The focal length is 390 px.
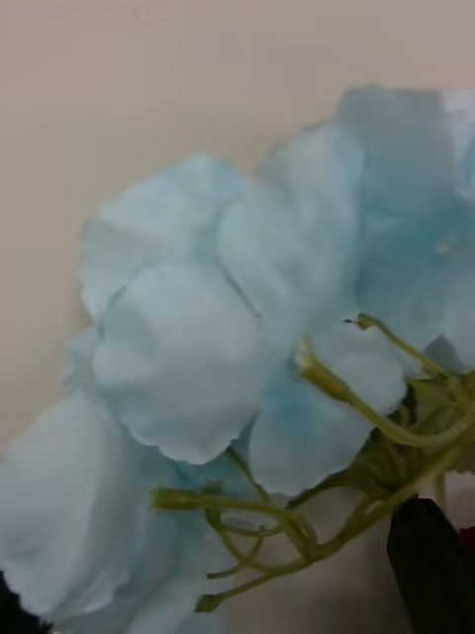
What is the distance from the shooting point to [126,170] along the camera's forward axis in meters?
0.142

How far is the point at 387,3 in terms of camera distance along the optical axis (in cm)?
15.8

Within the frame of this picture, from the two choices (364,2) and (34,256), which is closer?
(34,256)

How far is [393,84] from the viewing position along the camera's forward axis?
0.155 meters

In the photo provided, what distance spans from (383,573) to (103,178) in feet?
0.562

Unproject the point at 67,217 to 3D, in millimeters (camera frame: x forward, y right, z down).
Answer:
(138, -60, -36)

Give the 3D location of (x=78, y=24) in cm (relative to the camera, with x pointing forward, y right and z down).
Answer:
(14.7, -6.0, -11.2)

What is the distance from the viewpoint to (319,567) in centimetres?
13.1

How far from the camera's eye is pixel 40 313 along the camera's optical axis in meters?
0.134

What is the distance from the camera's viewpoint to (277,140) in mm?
148

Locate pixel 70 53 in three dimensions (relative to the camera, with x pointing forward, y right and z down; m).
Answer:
(0.145, -0.062, -0.100)

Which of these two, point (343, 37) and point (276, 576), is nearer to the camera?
point (276, 576)

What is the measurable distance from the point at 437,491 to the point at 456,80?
16.1 cm

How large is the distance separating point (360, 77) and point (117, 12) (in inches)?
3.88

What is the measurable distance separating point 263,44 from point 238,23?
0.013 m

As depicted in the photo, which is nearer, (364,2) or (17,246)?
(17,246)

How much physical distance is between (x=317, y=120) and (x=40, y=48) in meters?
0.109

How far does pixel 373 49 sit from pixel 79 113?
0.119 m

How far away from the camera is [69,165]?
0.461ft

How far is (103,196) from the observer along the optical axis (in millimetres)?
140

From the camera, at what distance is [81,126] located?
14.3cm
